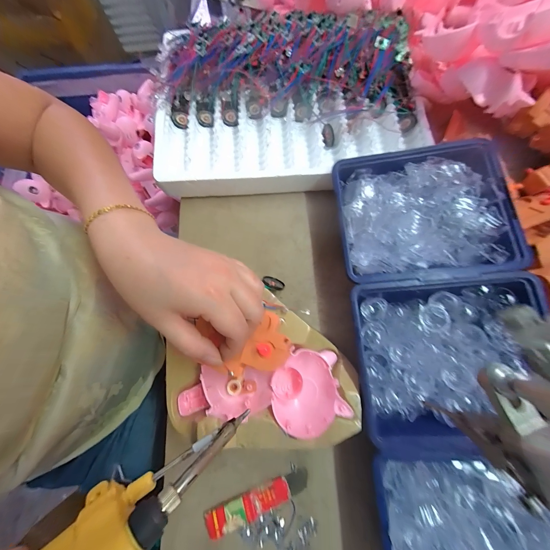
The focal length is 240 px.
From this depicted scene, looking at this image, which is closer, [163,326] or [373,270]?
[163,326]

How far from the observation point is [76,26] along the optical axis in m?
0.829

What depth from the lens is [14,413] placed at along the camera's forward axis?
0.606 feet

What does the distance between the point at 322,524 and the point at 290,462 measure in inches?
2.38

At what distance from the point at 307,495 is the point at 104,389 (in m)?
0.246

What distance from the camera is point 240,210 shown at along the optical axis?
1.036ft

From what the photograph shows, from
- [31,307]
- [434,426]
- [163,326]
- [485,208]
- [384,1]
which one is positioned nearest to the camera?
[163,326]

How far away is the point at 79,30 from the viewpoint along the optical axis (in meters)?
0.838

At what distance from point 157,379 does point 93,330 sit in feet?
0.430

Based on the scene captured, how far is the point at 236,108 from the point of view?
31.4cm

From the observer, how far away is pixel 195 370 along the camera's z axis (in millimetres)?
235

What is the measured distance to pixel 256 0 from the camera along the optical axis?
15.64 inches

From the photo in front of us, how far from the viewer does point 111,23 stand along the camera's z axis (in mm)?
1014

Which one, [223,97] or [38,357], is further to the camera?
[223,97]

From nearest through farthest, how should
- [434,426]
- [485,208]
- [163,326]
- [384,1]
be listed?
1. [163,326]
2. [434,426]
3. [485,208]
4. [384,1]

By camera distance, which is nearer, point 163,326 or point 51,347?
point 163,326

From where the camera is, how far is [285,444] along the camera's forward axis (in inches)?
8.15

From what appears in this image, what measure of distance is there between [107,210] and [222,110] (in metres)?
0.226

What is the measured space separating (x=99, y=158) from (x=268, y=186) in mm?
179

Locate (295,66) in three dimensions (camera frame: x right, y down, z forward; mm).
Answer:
(25, -266, 301)

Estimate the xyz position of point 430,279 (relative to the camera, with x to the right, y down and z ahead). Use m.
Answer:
(0.147, 0.005, 0.224)

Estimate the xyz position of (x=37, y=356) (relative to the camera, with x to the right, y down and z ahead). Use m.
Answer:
(-0.197, 0.067, 0.196)

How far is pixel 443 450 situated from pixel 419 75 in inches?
15.83
